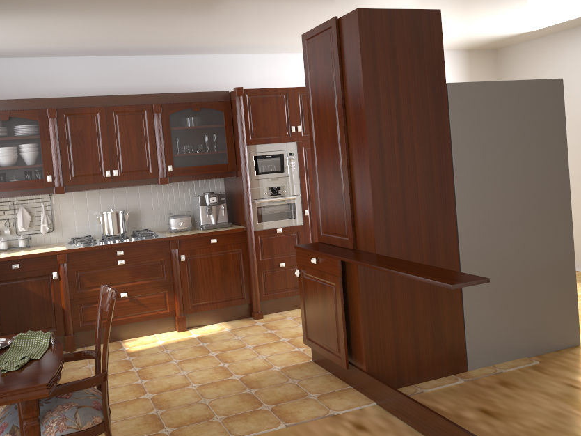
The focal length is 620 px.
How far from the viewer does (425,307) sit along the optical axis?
12.1 ft

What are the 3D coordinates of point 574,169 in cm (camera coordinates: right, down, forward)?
(290, -50, 634)

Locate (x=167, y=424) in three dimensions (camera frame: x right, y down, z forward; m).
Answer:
(-0.67, 1.11, 3.38)

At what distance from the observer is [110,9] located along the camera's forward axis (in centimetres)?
390

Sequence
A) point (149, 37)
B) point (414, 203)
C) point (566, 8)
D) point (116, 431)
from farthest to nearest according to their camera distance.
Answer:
point (566, 8) → point (149, 37) → point (414, 203) → point (116, 431)

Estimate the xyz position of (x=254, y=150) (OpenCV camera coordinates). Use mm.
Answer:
(-323, -599, 5446)

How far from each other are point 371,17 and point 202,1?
1.17 metres

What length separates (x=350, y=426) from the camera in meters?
3.21

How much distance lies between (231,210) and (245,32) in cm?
169

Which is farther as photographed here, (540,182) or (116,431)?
(540,182)

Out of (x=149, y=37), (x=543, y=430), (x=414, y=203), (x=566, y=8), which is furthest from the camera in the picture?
(x=566, y=8)

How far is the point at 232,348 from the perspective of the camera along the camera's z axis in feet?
15.3

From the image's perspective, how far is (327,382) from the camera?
383 centimetres

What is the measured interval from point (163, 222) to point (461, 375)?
10.2ft

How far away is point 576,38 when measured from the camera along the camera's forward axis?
6.10 meters

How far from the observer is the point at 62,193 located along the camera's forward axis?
4907 millimetres

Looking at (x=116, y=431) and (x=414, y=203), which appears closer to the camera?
(x=116, y=431)

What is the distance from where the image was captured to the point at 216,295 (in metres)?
5.38

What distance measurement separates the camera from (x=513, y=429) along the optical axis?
3053mm

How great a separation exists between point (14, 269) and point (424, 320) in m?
3.11

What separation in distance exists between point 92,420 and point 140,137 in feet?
11.0

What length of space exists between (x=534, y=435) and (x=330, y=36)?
241 cm

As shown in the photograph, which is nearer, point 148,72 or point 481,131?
point 481,131
